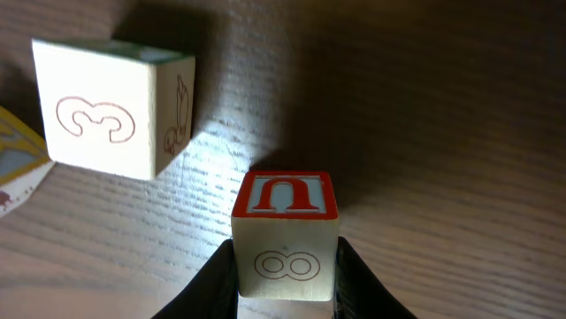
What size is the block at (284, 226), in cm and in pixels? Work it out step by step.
Physical size ≈ 4.0 cm
Endpoints: (283, 299), (286, 172)
Size in the image = √((286 - 283)² + (299 - 172)²) = 127 px
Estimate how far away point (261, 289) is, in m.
0.088
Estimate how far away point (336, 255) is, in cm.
8.4
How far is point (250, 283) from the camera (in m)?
0.087
